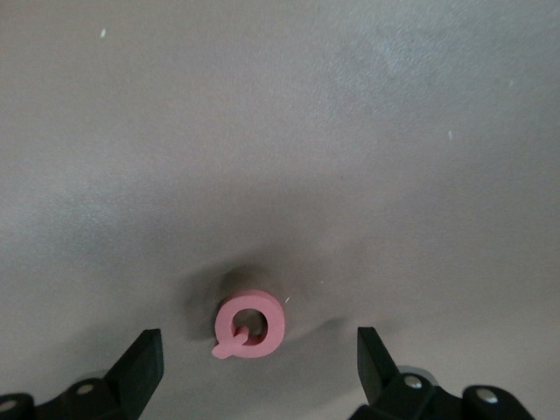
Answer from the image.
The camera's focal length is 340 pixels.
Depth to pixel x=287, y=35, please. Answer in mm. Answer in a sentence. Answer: From the lens, pixel x=287, y=35 is about 142 mm away.
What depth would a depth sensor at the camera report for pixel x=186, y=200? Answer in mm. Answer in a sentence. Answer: Relative to the camera, pixel x=186, y=200 sits at a depth of 155 mm.
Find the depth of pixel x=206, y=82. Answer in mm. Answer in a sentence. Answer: The photo places pixel x=206, y=82 at a depth of 145 mm.
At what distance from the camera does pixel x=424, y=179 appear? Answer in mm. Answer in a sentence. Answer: The z-distance from the camera to pixel x=424, y=179 is 153 mm.
